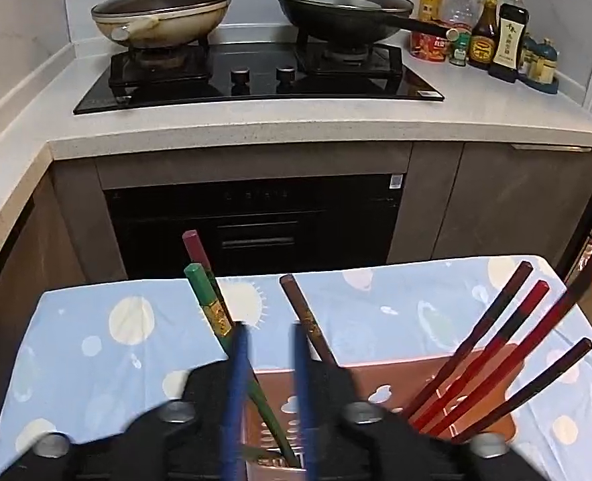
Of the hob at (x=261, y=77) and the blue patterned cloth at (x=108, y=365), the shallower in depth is the blue patterned cloth.
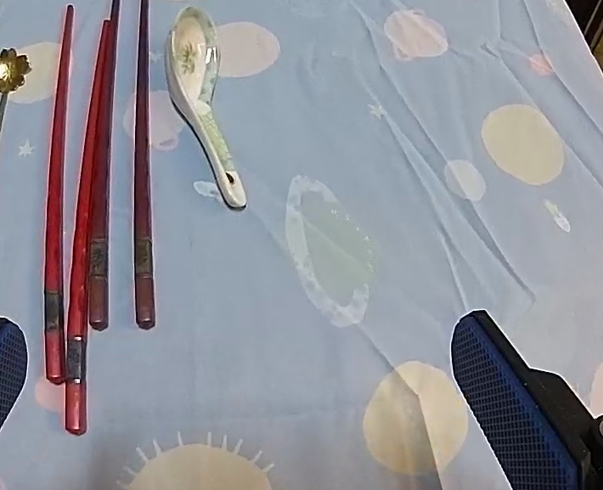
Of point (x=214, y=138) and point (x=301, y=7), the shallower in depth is point (x=214, y=138).
